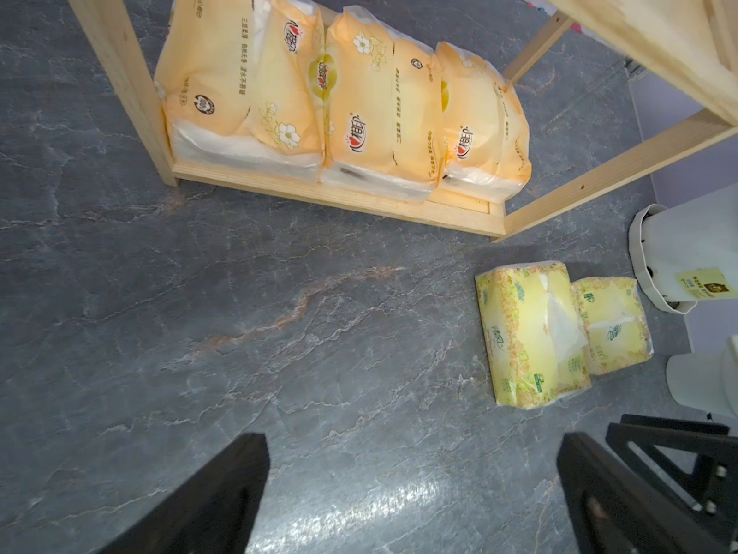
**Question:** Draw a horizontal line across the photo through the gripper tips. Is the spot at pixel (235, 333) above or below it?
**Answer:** above

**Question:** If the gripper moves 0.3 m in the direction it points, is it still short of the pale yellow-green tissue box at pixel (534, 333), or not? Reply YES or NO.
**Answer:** NO

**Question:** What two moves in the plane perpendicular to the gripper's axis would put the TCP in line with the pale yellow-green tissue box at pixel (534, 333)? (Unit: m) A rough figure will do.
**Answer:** right: 0.12 m and down: 0.09 m

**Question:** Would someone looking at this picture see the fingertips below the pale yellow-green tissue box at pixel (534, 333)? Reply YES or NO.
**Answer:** YES

